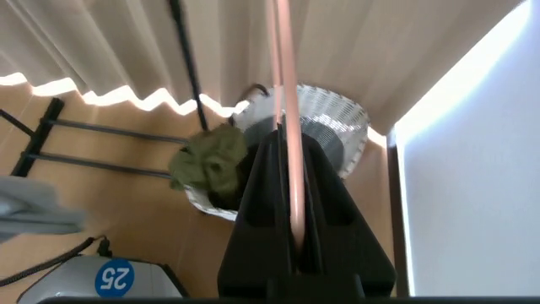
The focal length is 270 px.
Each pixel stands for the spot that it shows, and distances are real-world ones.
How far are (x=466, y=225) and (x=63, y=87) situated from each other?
153.7 centimetres

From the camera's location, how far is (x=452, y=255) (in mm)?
783

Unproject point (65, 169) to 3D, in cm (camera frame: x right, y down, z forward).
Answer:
(-78.0, 6.0, 103.6)

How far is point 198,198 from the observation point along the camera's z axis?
661 mm

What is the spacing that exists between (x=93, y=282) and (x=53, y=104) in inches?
32.75

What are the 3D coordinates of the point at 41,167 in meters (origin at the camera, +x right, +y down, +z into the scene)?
(-0.868, 0.054, 1.031)

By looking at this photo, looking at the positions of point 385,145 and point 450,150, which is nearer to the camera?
point 450,150

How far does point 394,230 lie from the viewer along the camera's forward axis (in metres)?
1.04

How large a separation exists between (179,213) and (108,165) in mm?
338

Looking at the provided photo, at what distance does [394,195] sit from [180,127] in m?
0.91

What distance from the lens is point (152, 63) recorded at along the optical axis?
1020 millimetres

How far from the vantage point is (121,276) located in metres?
0.68

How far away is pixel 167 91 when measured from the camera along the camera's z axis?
3.831 ft

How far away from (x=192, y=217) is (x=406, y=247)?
78.8 cm

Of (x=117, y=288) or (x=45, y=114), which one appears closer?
(x=117, y=288)

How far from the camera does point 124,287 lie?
0.67 m

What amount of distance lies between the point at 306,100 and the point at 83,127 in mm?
903

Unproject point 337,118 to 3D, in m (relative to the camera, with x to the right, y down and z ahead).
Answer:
(0.214, -0.107, 0.835)

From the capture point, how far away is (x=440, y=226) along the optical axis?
835 millimetres

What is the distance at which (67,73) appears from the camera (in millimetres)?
1057

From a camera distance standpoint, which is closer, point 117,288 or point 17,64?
point 117,288
